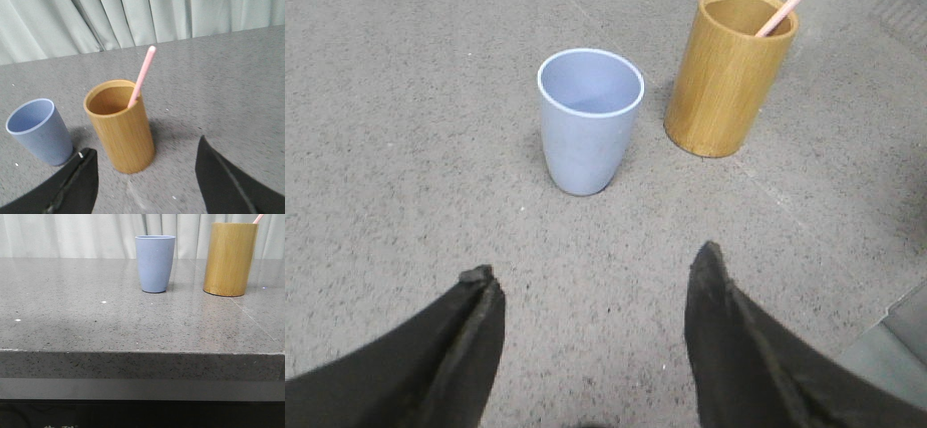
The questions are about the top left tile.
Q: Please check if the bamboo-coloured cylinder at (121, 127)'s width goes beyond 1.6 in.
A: yes
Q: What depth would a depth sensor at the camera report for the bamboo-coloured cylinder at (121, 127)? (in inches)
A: 11.3
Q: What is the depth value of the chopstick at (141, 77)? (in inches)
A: 10.2
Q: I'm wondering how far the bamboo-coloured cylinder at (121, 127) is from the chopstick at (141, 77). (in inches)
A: 2.9
